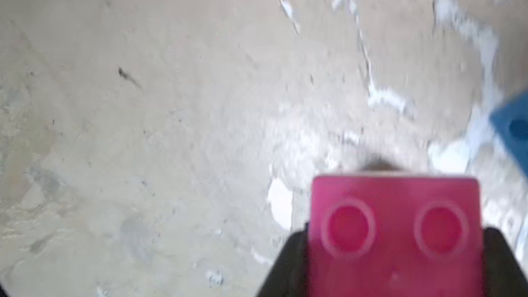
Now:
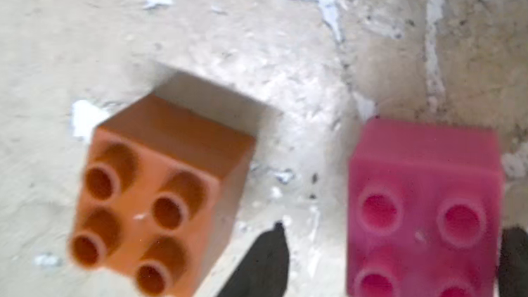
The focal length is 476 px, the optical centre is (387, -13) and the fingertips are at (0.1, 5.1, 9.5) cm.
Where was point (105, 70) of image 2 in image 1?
[302, 166]
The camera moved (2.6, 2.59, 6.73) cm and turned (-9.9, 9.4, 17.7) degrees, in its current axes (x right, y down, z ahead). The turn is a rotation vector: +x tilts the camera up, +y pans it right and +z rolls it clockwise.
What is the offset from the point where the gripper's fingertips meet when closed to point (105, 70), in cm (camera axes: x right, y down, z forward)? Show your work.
Match in image 1: (302, 166)
Lens distortion: small
With the camera's turn undone = (302, 166) rotated by (9.9, -9.4, -17.7) degrees = (272, 111)
Disparity in x = 272 - 105 = 167 px
Pixels from centre = 272 - 387 = -115 px
Depth = (focal length * move right - pixels from centre * move ahead) / disparity = (476 * 2.6 - (-115) * 6.73) / 167 = (1237.6 - (-773.95)) / 167 = 2011.55 / 167 = 12.0 cm
Right of the camera ~ -7.1 cm
Down from the camera ~ 1.9 cm
Offset = (right, down, depth) - fingertips = (-7.1, 1.9, 12.0) - (0.1, 5.1, 9.5) = (-7.2, -3.2, 2.5) cm
If I closed now, would that point be between the fingertips? no
